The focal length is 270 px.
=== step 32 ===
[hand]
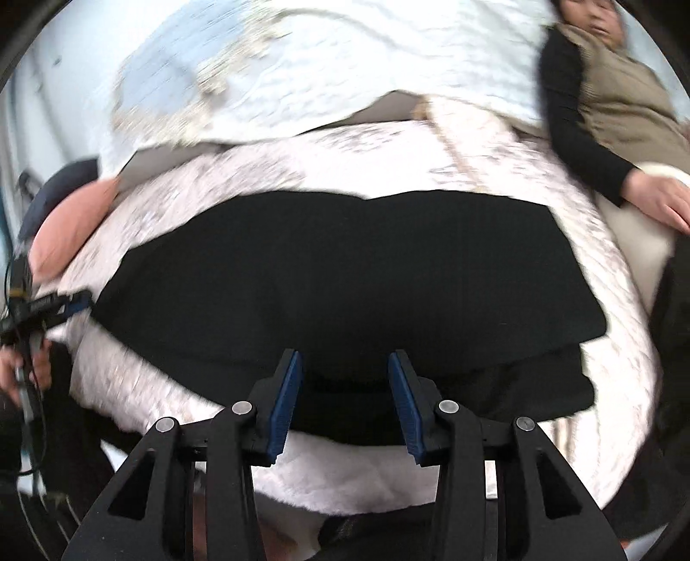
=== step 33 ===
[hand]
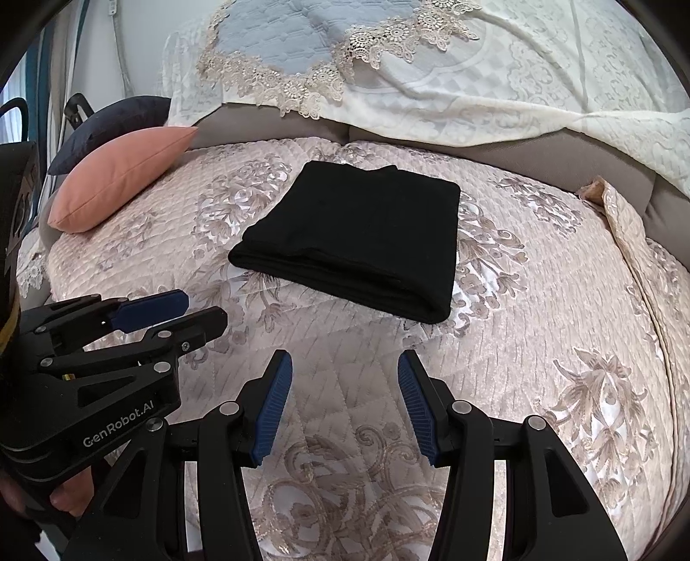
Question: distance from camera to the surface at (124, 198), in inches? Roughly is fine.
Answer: 16 in

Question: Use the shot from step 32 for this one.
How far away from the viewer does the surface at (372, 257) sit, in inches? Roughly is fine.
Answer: 8 in

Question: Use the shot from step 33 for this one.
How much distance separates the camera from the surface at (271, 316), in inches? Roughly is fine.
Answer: 8 in

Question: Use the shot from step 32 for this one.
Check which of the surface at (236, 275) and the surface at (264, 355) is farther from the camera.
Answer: the surface at (236, 275)

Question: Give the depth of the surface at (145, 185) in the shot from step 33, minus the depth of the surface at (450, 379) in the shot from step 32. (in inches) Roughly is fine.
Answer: 13 in

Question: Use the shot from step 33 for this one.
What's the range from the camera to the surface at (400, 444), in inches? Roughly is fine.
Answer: 5 in

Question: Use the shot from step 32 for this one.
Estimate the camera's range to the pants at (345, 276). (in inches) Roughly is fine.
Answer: 8 in

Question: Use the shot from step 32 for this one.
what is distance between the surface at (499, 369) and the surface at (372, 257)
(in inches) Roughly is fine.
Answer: 5 in

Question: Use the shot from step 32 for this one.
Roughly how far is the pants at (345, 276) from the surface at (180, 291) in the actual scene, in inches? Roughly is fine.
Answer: 7 in

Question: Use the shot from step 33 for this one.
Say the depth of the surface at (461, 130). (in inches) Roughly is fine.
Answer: 15 in

